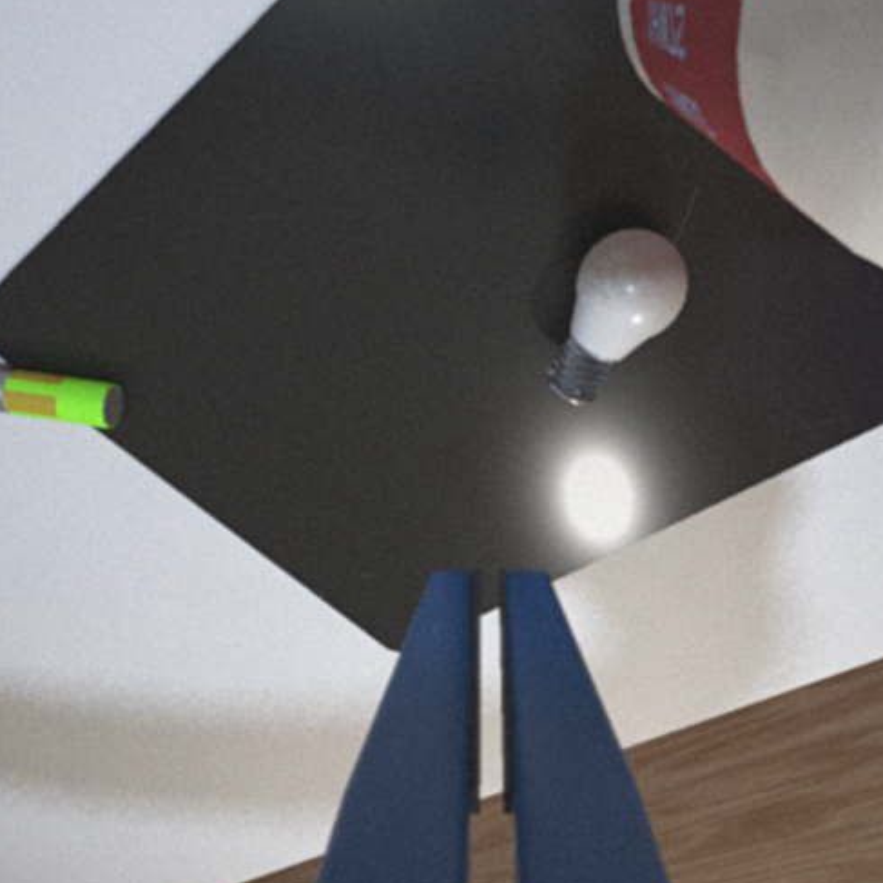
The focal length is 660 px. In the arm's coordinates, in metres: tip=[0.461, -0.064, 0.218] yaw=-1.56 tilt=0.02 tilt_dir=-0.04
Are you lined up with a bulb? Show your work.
Bulb: at (617, 309)
Where the gripper would land: (486, 258)
Error right in the picture: about 0.033 m
Error up in the picture: about -0.003 m
Picture right, in the arm's axes = (cos(yaw), sin(yaw)) = (cos(-1.56), sin(-1.56)) = (0.011, -1.000)
Picture up, in the arm's axes = (-sin(yaw), cos(yaw)) = (1.000, 0.011)
Move = error right * picture right + error up * picture up = 0.033 * (0.011, -1.000) + (-0.003) * (1.000, 0.011) = (-0.003, -0.033) m
Target = tip + move = (0.461, -0.064) + (-0.003, -0.033) = (0.458, -0.097) m
Distance to move = sqrt((-0.003)^2 + (-0.033)^2) = 0.033 m
Lined up (within 0.02 m)? 0.033 >= 0.02, so no
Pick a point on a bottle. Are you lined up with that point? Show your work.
Bottle: at (840, 86)
Where the gripper would land: (486, 258)
Error right in the picture: about 0.035 m
Error up in the picture: about 0.059 m
Picture right, in the arm's axes = (cos(yaw), sin(yaw)) = (cos(-1.56), sin(-1.56)) = (0.011, -1.000)
Picture up, in the arm's axes = (-sin(yaw), cos(yaw)) = (1.000, 0.011)
Move = error right * picture right + error up * picture up = 0.035 * (0.011, -1.000) + 0.059 * (1.000, 0.011) = (0.059, -0.034) m
Target = tip + move = (0.461, -0.064) + (0.059, -0.034) = (0.520, -0.098) m
Distance to move = sqrt(0.059^2 + (-0.034)^2) = 0.068 m
Lined up (within 0.02 m)? 0.068 >= 0.02, so no
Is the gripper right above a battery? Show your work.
Battery: at (51, 397)
Where the gripper would land: (486, 258)
Error right in the picture: about -0.134 m
Error up in the picture: about -0.038 m
Picture right, in the arm's axes = (cos(yaw), sin(yaw)) = (cos(-1.56), sin(-1.56)) = (0.011, -1.000)
Picture up, in the arm's axes = (-sin(yaw), cos(yaw)) = (1.000, 0.011)
Move = error right * picture right + error up * picture up = -0.134 * (0.011, -1.000) + (-0.038) * (1.000, 0.011) = (-0.039, 0.134) m
Target = tip + move = (0.461, -0.064) + (-0.039, 0.134) = (0.422, 0.070) m
Distance to move = sqrt((-0.039)^2 + 0.134^2) = 0.140 m
Lined up (within 0.02 m)? 0.140 >= 0.02, so no
